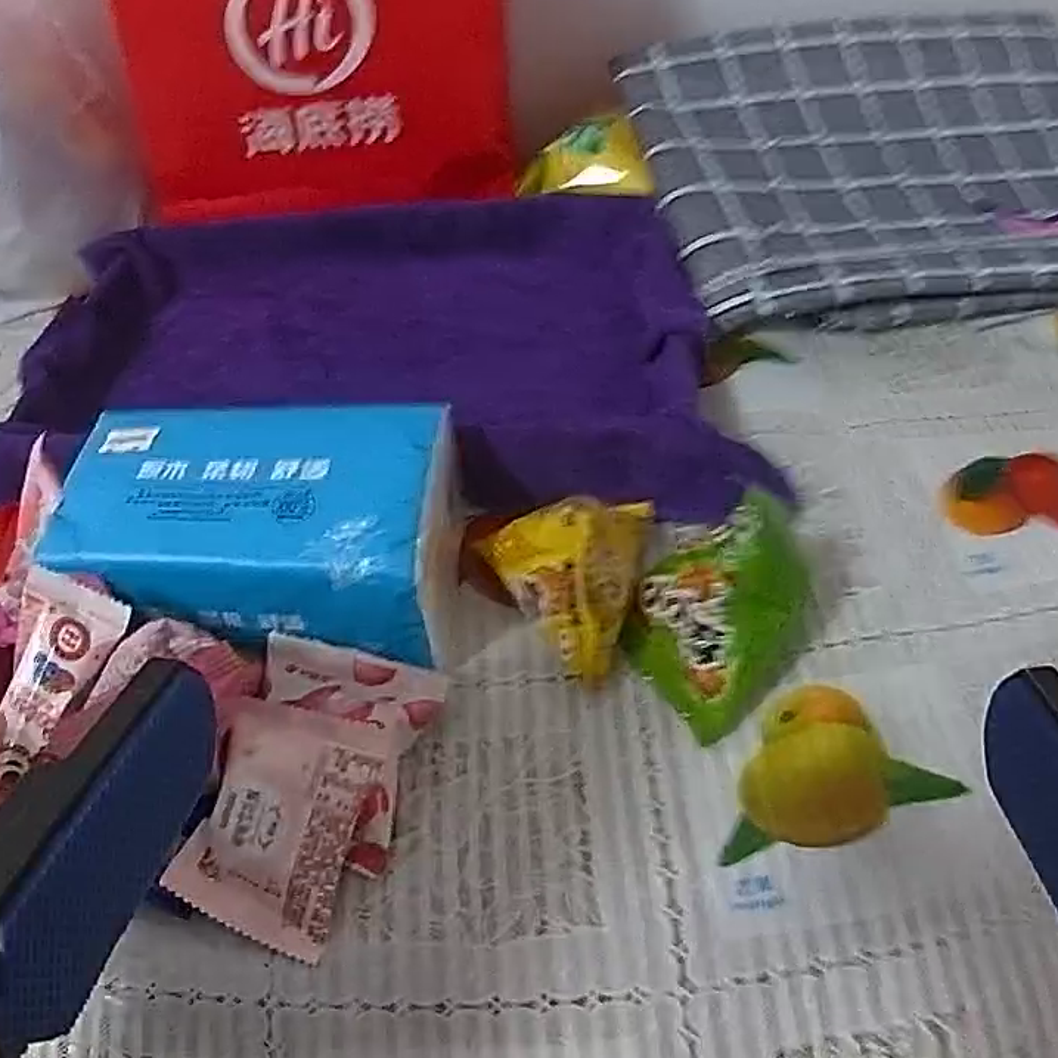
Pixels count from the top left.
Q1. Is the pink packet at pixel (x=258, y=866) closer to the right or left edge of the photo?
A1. Left.

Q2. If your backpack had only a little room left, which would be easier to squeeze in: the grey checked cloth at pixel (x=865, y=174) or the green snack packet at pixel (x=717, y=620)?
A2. The green snack packet.

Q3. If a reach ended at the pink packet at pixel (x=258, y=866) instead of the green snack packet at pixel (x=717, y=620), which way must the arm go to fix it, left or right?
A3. Right.

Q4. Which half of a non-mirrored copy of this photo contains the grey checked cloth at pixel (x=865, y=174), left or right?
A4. Right.

